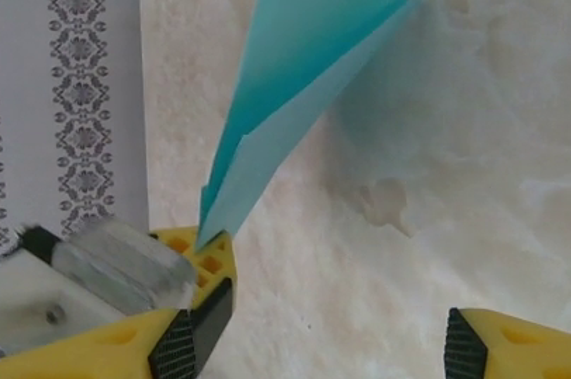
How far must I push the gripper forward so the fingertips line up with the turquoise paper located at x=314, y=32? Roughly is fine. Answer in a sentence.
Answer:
The forward offset of the turquoise paper from the gripper's fingertips along the tool axis is 17 cm.
